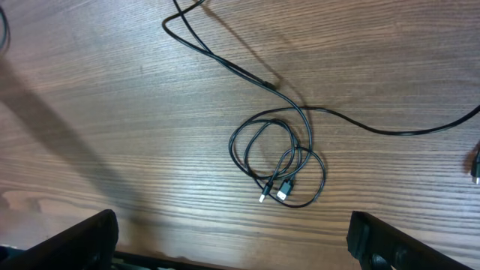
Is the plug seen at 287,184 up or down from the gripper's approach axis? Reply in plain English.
You'd move down.
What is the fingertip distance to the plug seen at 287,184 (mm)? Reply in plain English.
Distance is 238 millimeters.
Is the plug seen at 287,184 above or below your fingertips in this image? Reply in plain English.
The plug seen at 287,184 appears above the fingertips in the image.
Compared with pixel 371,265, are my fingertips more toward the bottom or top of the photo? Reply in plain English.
The fingertips are nearer the top of the photo than pixel 371,265.
